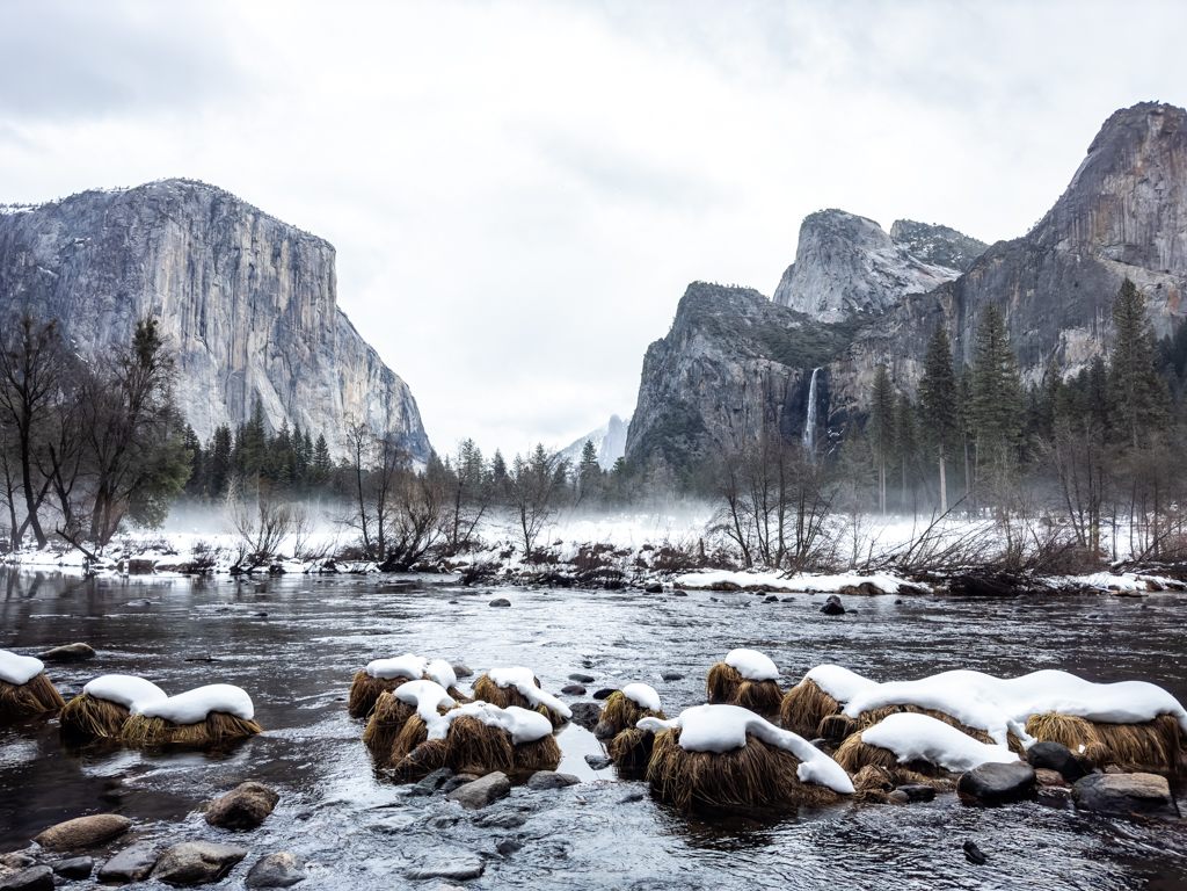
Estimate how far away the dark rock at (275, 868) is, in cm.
427.0
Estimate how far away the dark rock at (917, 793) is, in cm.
573.0
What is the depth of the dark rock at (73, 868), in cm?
420.7
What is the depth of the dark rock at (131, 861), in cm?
427.3
